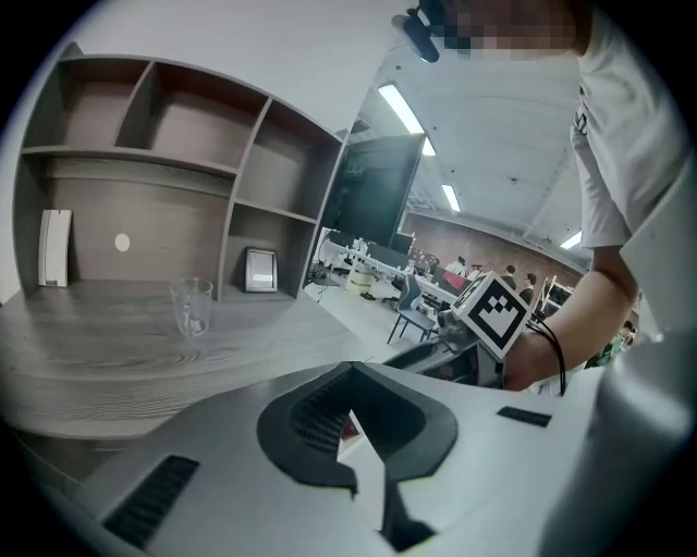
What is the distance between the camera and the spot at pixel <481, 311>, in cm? 13.3 cm
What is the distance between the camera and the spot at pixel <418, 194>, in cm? 393.7 cm
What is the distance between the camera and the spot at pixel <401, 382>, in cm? 7.6 cm
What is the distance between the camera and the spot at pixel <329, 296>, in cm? 276.4 cm
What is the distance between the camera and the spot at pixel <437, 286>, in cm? 202.6 cm
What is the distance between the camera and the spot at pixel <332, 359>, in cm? 34.3 cm
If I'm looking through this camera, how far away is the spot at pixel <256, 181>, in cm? 43.6 cm
